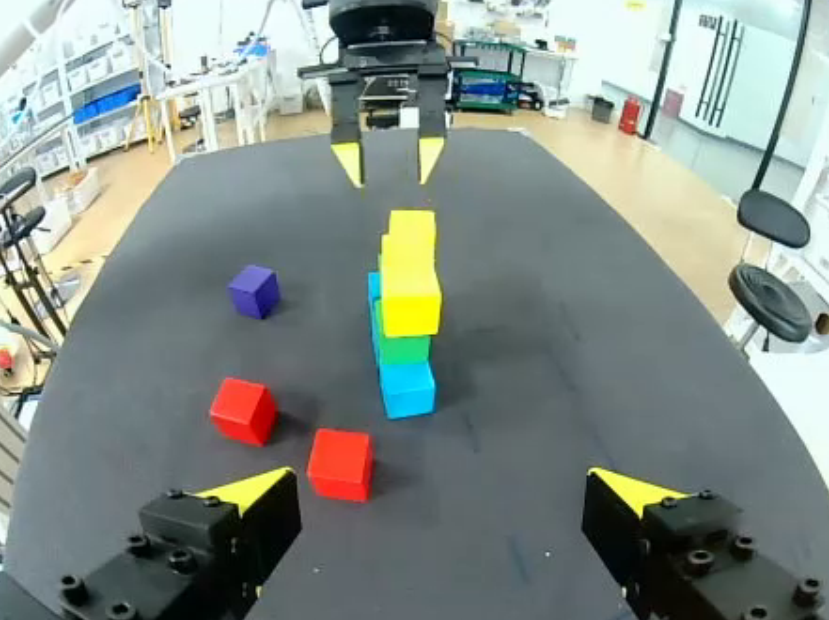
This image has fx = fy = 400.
If you swept your gaze across the photo from one side edge to the other, which edge, right or left, should you start from to reach the purple cube located at (x=252, y=288) as early as possible?
Answer:
left
On a slide of this picture viewed from its reverse side, which way from the purple cube located at (x=252, y=288) is the blue cube located at (x=408, y=386), left or right?
Answer:
left
